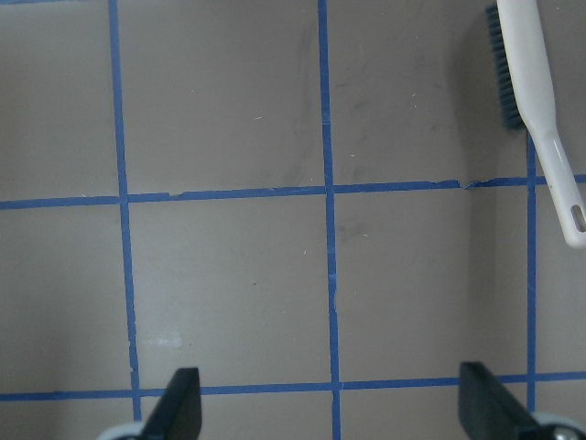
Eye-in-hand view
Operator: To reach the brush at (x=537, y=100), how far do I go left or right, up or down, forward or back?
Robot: right: 236 millimetres, up: 153 millimetres, forward: 298 millimetres
